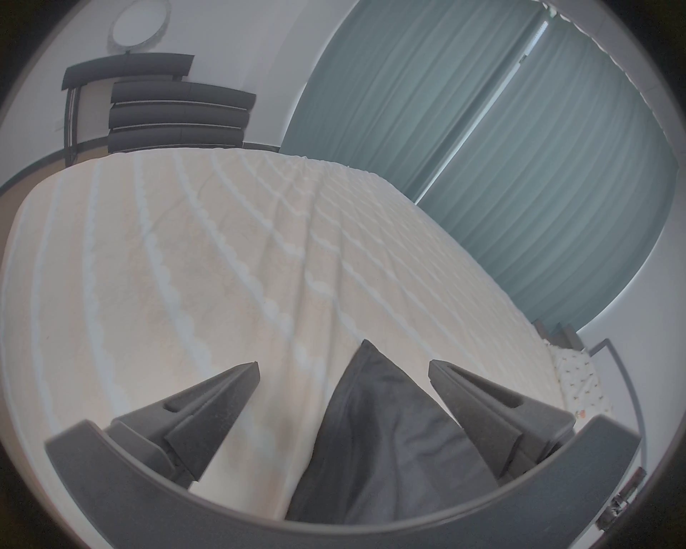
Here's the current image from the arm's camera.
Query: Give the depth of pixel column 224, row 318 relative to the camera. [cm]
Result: I'd estimate 14.6 centimetres.
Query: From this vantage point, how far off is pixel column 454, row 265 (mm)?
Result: 607 millimetres from the camera.
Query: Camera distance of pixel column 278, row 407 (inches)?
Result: Roughly 4.7 inches.
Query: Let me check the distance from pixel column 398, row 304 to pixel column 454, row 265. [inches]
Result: It comes to 18.0 inches.
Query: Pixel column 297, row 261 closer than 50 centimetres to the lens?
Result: yes
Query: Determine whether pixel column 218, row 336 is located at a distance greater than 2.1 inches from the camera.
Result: yes
